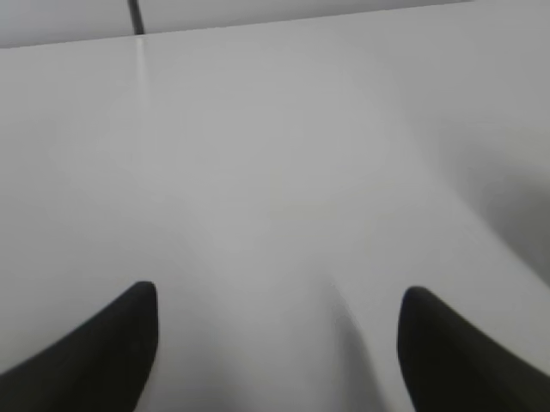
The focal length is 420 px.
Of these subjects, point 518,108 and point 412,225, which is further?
point 518,108

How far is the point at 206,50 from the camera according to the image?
0.34 meters

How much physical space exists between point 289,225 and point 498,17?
35.8 centimetres

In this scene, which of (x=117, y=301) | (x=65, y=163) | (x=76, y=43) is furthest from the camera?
(x=76, y=43)

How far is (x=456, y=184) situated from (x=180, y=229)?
14.3cm

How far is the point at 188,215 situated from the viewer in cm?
19.8

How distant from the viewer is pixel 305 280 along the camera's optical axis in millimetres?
173

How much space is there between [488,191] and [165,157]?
0.17m

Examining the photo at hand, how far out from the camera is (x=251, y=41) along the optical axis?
354 millimetres

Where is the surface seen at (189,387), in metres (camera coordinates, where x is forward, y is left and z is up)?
(0.139, 0.028, -0.064)

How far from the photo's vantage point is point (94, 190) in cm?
20.9

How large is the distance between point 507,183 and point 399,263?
89 mm

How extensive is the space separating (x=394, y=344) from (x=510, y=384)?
0.08 meters

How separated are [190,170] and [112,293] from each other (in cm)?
8.0

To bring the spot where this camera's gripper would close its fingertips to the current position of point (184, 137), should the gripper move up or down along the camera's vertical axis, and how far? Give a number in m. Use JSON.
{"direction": "up", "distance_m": 0.063}

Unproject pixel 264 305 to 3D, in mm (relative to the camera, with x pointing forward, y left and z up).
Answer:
(163, 4, -44)

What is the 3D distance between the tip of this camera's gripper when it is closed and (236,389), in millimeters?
40

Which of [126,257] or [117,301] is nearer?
[117,301]

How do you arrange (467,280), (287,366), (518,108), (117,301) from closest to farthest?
(117,301) → (287,366) → (467,280) → (518,108)

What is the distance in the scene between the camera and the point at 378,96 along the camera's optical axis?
0.952ft

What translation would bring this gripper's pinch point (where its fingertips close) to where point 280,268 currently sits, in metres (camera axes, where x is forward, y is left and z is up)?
(0.056, 0.000, 0.000)

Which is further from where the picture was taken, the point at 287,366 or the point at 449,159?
the point at 449,159

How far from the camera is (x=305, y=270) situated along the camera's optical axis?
0.18 metres

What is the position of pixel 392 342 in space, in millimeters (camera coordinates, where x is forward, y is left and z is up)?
(154, -42, -54)

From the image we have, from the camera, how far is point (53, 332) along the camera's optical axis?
0.498 ft

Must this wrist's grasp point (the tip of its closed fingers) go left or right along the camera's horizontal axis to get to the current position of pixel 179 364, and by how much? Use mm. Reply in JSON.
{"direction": "left", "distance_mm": 35}

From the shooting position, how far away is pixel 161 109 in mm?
268
